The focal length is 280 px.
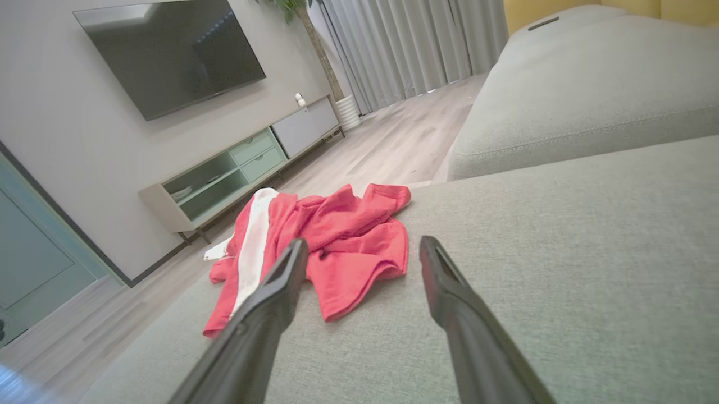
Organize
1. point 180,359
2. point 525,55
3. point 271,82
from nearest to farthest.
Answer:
point 180,359 < point 525,55 < point 271,82

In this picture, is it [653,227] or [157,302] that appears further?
[157,302]

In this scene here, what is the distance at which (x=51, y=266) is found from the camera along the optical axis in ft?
6.241

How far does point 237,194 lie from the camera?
2.084m

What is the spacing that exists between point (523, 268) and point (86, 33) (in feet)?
8.386

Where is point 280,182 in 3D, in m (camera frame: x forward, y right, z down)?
(2.601, -0.751, -0.401)

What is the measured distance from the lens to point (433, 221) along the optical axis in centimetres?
31.0

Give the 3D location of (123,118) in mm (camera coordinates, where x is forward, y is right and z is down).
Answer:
(1774, -1560, -700)

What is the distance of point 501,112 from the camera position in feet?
1.941

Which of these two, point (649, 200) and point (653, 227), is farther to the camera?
point (649, 200)

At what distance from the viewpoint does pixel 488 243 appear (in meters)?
0.243

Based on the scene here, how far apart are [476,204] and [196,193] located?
80.08 inches

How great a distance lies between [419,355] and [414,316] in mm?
32

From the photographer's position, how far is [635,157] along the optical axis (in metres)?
0.270

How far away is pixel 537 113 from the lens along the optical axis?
1.685ft

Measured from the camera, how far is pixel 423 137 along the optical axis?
6.232 ft

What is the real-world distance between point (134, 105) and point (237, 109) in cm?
79.2

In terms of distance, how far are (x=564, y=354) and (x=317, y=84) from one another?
3663 mm

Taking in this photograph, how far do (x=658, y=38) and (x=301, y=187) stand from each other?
1.926 meters

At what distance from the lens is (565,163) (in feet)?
1.045

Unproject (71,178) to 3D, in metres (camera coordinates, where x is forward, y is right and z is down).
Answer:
(1.560, -1.698, -0.275)

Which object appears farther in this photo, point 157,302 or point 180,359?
point 157,302

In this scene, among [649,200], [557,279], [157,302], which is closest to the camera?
[557,279]
